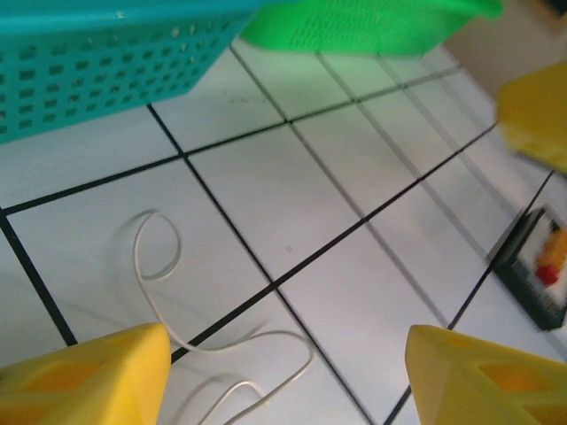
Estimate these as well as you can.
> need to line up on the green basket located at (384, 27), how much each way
0.098 m right, then 0.086 m up
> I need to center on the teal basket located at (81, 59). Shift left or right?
left
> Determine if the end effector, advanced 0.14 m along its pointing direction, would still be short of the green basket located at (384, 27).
yes
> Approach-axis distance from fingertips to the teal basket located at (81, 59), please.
0.088 m
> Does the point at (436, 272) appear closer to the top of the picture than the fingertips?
yes
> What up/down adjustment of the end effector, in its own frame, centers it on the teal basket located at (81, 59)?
0.066 m up
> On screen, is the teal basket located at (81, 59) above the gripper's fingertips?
yes
